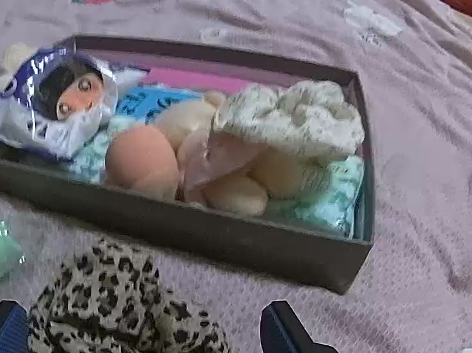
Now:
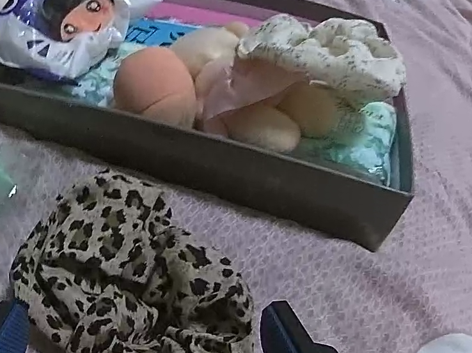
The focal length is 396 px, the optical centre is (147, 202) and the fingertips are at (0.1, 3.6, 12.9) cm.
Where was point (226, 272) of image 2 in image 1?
[203, 323]
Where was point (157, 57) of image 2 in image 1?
[142, 137]
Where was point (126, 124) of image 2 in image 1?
[117, 198]
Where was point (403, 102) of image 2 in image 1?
[370, 153]
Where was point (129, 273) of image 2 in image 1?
[123, 326]
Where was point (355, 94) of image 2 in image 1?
[315, 159]
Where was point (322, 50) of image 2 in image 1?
[283, 122]
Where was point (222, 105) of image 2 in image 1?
[199, 177]
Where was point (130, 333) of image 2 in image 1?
out of view
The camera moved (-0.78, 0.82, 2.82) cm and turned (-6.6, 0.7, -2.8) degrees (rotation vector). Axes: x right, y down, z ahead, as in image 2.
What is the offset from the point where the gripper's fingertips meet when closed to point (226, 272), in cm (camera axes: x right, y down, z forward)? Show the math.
Match in image 1: (203, 323)
Lens distortion: small
Corrected for the turn = (203, 323) rotated by (6.6, -0.7, 2.8) degrees = (192, 277)
Parallax in x = 192 - 226 = -34 px
Pixels from centre = 192 - 147 = 45 px
Depth = (focal length * move right - pixels from centre * move ahead) / parallax = (396 * (-0.78) - 45 * 2.82) / (-34) = (-308.88 - 126.9) / (-34) = -435.78 / (-34) = 12.8 cm
Right of the camera = (x - centre x) * depth / focal length = (226 - 147) * 12.8 / 396 = 2.6 cm
Down from the camera = (y - centre y) * depth / focal length = (272 - 202) * 12.8 / 396 = 2.3 cm
From the fingertips = (right, down, depth) - fingertips = (2.6, 2.3, 12.8) - (0.1, 3.6, 12.9) = (2.5, -1.3, -0.1) cm
If I closed now, would that point be between the fingertips? maybe
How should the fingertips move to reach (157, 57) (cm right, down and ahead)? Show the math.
Match in image 1: (142, 137)
Lens distortion: too large to triangulate
Depth by eye ~ 17.9 cm
Right of the camera ~ 0.5 cm
Down from the camera ~ -6.9 cm
From the fingertips = (right, down, depth) - fingertips = (0.5, -6.9, 17.9) - (0.1, 3.6, 12.9) = (0.4, -10.5, 5.0) cm
If I closed now, would that point be between the fingertips? no
